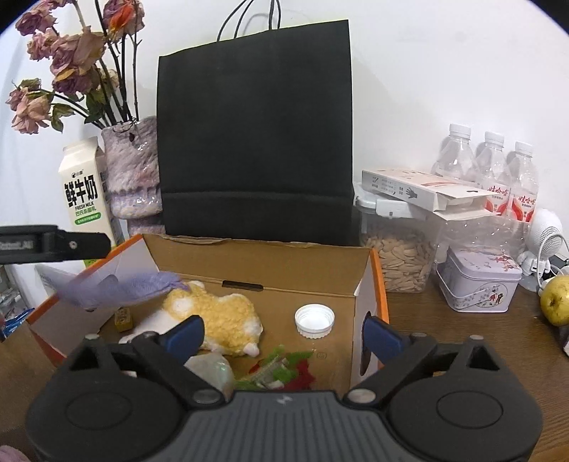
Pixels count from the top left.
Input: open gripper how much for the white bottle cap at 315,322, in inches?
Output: Looks like 1.6 in.
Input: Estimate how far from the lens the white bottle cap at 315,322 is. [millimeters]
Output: Roughly 262 mm.
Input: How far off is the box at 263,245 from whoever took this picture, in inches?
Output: It's roughly 12.3 in from the lens.
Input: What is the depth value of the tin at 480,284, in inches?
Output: It's roughly 10.0 in from the lens.
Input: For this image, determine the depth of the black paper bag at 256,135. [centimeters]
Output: Approximately 27.0 cm.
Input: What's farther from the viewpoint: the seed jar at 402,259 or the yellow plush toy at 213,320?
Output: The seed jar.
